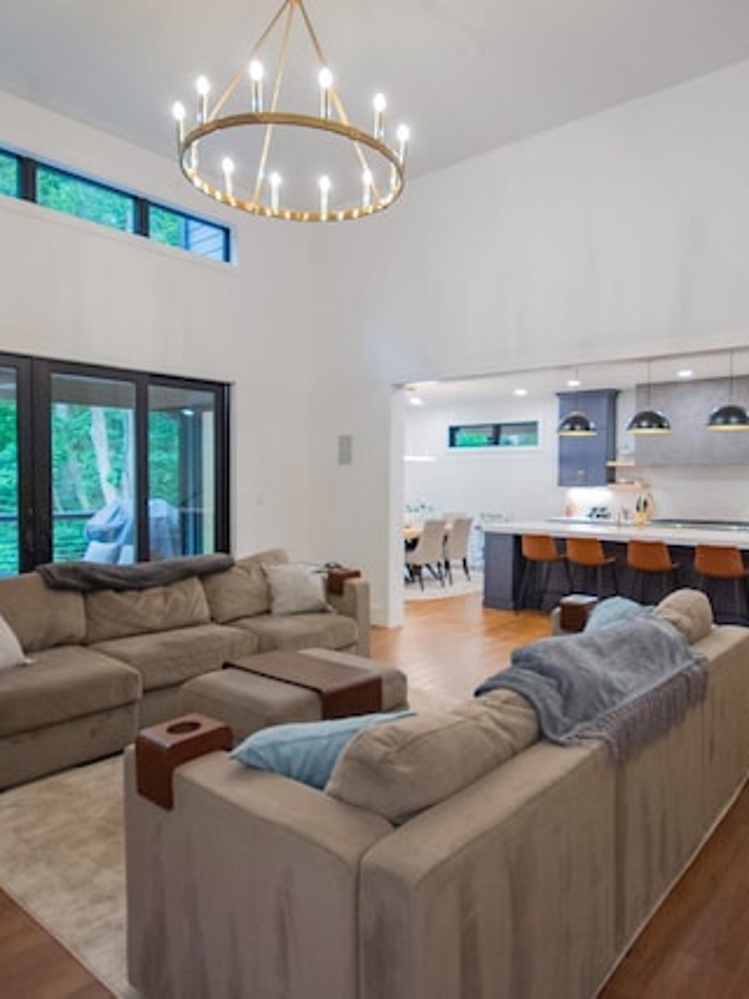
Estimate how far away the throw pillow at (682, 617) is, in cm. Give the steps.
Edge pixels: (668, 595), (711, 632)
Real size ≈ 24.0 cm
Apparent size = √((711 - 668)² + (632 - 595)²) = 57 px
Focal length ≈ 700 px
Distance from the camera = focal length × real size / apparent size = 700 × 24.0 / 57 = 294.7 cm
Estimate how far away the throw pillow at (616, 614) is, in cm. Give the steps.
Edge pixels: (583, 630), (650, 608)
Real size ≈ 27.8 cm
Apparent size = √((650 - 583)² + (630 - 608)²) = 71 px
Distance from the camera = focal length × real size / apparent size = 700 × 27.8 / 71 = 274.1 cm
